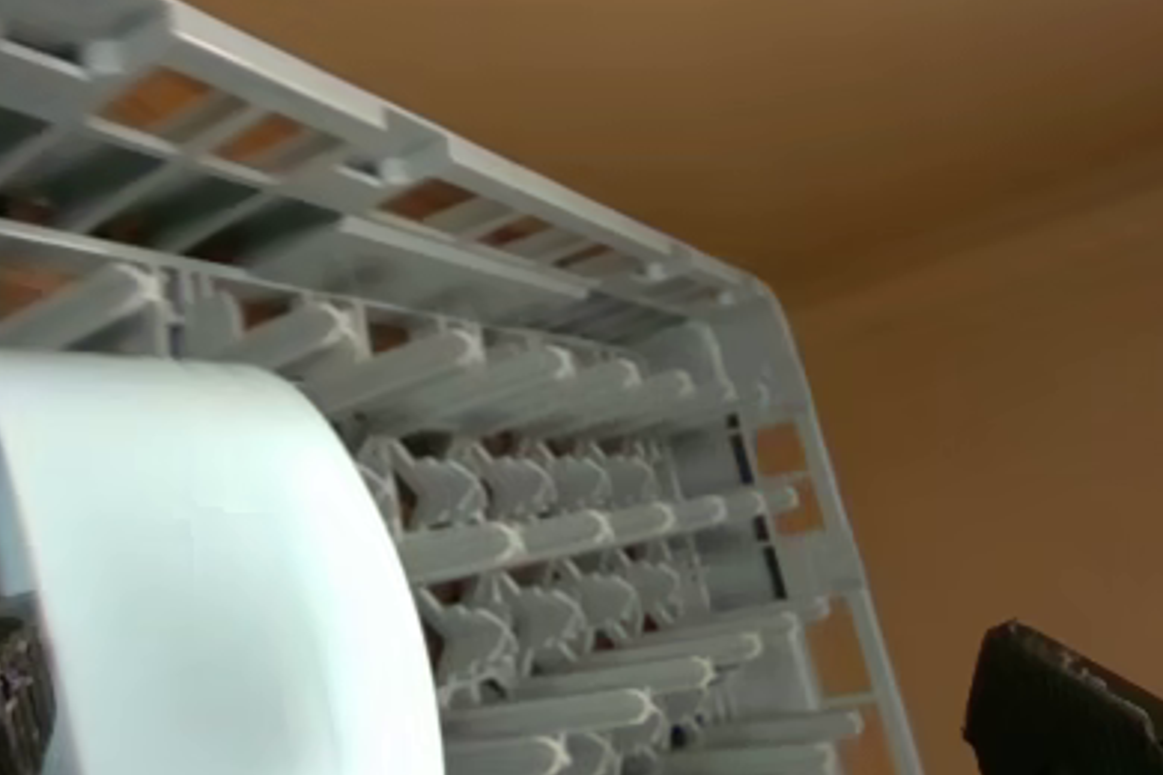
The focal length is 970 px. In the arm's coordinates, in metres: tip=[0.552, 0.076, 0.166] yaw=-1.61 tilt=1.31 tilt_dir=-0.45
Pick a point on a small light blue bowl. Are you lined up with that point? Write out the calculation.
Small light blue bowl: pixel (207, 600)
Going straight down, the gripper lands at: (235, 724)
Gap right in the image ≈ -0.006 m
Gap up in the image ≈ 0.014 m
Image right, in the arm's axes = (cos(yaw), sin(yaw)) = (cos(-1.61), sin(-1.61)) = (-0.039, -0.999)
Image up, in the arm's axes = (-sin(yaw), cos(yaw)) = (0.999, -0.039)
Move = gap right × image right + gap up × image up = -0.006 × (-0.039, -0.999) + 0.014 × (0.999, -0.039) = (0.014, 0.005) m
New position = tip + move = (0.552, 0.076) + (0.014, 0.005) = (0.566, 0.081) m
Distance to move = √(0.014² + 0.005²) = 0.015 m
Lined up (within 0.02 m)? 0.015 < 0.02, so yes
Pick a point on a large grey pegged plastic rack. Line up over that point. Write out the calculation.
Large grey pegged plastic rack: pixel (580, 380)
Going straight down, the gripper lands at: (235, 724)
Gap right in the image ≈ 0.223 m
Gap up in the image ≈ 0.203 m
Image right, in the arm's axes = (cos(yaw), sin(yaw)) = (cos(-1.61), sin(-1.61)) = (-0.039, -0.999)
Image up, in the arm's axes = (-sin(yaw), cos(yaw)) = (0.999, -0.039)
Move = gap right × image right + gap up × image up = 0.223 × (-0.039, -0.999) + 0.203 × (0.999, -0.039) = (0.194, -0.231) m
New position = tip + move = (0.552, 0.076) + (0.194, -0.231) = (0.746, -0.155) m
Distance to move = √(0.194² + (-0.231)²) = 0.302 m
Lined up before moving (within 0.02 m)? 0.302 ≥ 0.02, so no
